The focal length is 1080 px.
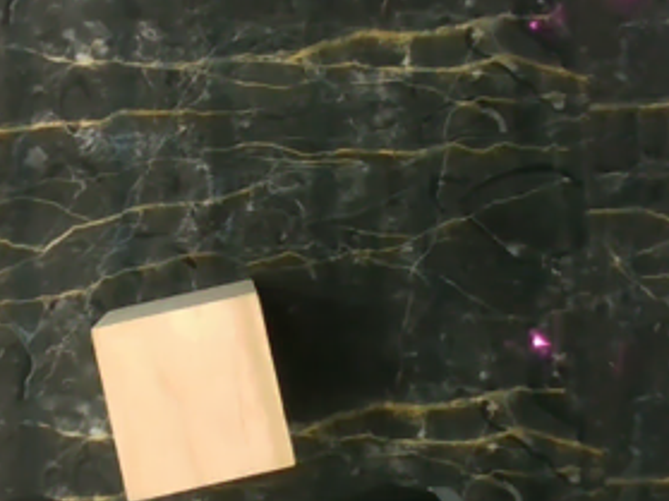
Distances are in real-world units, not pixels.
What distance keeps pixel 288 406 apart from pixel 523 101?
0.149 m

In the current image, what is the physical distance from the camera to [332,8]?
1.366ft

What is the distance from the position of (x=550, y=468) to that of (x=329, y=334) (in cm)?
10.0

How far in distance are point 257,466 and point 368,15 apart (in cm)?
17.6

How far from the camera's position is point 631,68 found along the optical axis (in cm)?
42.9

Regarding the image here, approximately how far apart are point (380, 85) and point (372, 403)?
0.123 meters

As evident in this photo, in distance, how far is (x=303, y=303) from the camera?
1.381ft

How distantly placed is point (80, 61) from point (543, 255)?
19.4 centimetres

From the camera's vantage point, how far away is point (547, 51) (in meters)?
0.426

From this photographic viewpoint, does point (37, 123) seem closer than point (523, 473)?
Yes

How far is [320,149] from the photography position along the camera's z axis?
419mm

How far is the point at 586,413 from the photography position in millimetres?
434

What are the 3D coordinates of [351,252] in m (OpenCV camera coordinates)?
(0.006, 0.001, 0.422)

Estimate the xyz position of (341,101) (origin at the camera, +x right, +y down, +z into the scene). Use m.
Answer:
(0.003, -0.058, 0.419)

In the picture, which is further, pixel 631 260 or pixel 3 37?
pixel 631 260

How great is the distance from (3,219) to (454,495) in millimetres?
204

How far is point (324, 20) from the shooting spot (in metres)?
0.416

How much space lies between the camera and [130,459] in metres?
0.359

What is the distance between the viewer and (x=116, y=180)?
41.1cm

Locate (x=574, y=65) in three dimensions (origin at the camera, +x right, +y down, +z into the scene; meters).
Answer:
(0.092, -0.072, 0.427)
